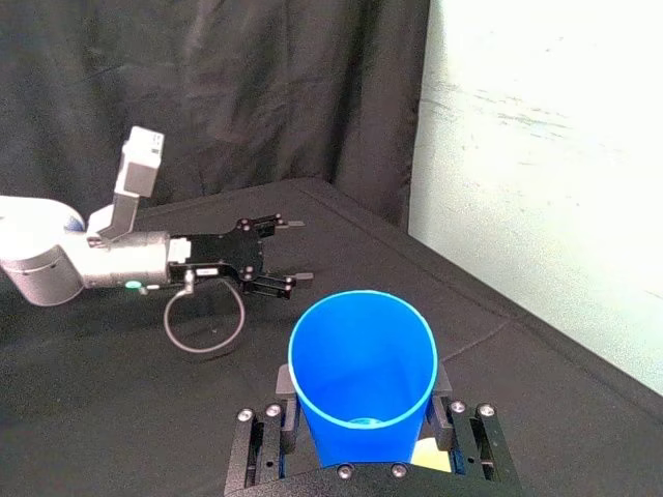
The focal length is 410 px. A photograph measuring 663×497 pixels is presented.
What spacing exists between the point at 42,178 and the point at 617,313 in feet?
3.33

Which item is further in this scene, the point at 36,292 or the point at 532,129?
the point at 532,129

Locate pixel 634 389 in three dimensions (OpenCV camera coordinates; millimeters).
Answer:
(306, 138, 414)

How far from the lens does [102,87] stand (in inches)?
26.69

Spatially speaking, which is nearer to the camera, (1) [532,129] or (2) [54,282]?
(2) [54,282]

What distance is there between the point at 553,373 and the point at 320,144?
2.121 feet

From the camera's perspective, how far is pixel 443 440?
153 mm

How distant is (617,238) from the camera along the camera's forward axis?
658 mm

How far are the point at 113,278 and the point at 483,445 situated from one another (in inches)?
14.79

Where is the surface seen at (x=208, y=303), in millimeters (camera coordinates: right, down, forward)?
(-167, 64, 536)

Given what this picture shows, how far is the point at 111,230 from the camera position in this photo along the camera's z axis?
371mm

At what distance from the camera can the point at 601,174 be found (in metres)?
0.66

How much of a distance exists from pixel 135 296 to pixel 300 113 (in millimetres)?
495

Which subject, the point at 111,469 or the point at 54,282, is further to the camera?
the point at 54,282

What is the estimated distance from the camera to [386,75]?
829 mm

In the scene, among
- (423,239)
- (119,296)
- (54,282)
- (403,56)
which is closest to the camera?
(54,282)

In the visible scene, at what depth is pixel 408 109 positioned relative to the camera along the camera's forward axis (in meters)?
0.86

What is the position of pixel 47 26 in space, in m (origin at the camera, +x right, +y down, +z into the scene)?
(-0.434, -0.344, 0.608)

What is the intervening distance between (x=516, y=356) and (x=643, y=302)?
1.143ft

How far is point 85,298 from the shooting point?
54.7cm

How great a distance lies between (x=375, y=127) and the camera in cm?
88.5

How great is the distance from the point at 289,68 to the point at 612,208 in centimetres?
62.1

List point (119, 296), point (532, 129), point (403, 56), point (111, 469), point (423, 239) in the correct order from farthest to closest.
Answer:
point (423, 239) → point (403, 56) → point (532, 129) → point (119, 296) → point (111, 469)
